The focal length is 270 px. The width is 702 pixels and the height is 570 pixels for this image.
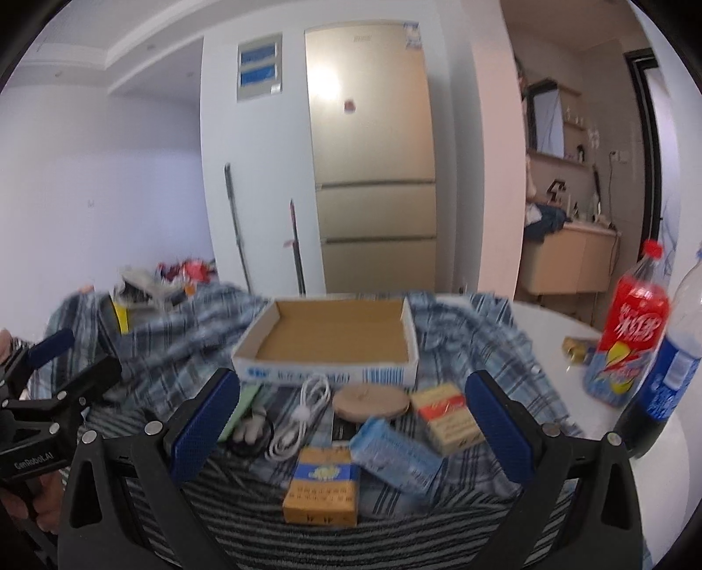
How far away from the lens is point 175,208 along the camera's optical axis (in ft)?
9.061

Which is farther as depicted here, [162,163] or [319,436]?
[162,163]

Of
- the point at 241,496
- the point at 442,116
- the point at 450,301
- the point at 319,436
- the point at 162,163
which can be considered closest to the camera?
the point at 241,496

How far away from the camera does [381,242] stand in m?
1.177

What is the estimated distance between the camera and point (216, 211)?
1705 millimetres

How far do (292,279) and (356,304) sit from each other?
1.446 metres

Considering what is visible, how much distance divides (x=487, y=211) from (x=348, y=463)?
1.269 m

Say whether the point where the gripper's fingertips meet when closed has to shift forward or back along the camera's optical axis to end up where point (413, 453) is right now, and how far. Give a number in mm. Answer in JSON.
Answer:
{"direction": "forward", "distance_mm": 67}

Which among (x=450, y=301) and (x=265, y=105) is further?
(x=265, y=105)

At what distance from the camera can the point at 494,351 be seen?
0.311 metres

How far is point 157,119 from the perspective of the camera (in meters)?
2.118

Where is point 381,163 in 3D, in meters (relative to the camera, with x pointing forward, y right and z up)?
(1.039, 0.133, 0.546)

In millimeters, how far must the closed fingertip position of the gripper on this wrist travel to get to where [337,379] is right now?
201

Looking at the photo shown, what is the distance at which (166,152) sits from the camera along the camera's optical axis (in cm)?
242.2

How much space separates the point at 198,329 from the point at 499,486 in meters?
0.500

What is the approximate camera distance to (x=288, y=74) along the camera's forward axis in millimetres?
1281

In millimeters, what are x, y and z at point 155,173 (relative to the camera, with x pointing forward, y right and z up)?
(2350, -2293, 1415)

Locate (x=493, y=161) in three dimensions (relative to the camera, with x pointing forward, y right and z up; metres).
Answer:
(1.032, 0.679, 0.622)

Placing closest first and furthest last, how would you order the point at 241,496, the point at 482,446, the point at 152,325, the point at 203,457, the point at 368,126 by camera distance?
the point at 203,457 < the point at 241,496 < the point at 482,446 < the point at 152,325 < the point at 368,126

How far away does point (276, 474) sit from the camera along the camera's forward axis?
0.209 meters

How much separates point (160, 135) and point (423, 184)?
3216mm

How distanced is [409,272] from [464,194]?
24.91 inches

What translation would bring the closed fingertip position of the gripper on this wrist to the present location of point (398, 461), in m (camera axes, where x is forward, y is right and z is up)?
(0.058, 0.039, -0.102)

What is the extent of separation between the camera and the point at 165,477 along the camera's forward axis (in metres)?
0.044

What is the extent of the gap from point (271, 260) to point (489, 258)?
54.38 inches

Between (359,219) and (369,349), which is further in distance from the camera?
(359,219)

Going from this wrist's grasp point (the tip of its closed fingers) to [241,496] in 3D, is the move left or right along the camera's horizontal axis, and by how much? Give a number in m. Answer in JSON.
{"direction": "left", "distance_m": 0.089}
